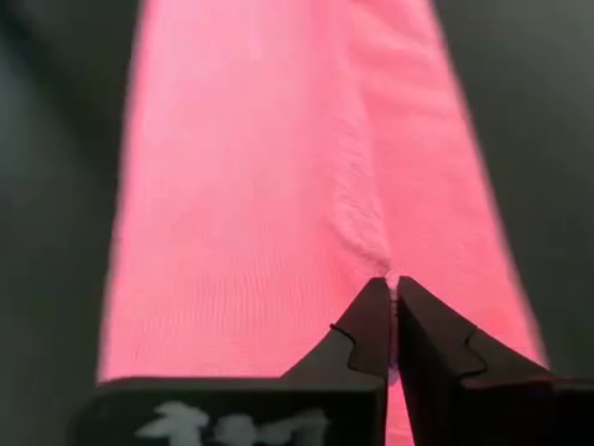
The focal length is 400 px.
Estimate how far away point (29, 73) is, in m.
0.236
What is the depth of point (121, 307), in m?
0.165
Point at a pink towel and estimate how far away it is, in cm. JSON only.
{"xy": [306, 187], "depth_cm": 18.4}
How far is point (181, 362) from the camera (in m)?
0.153
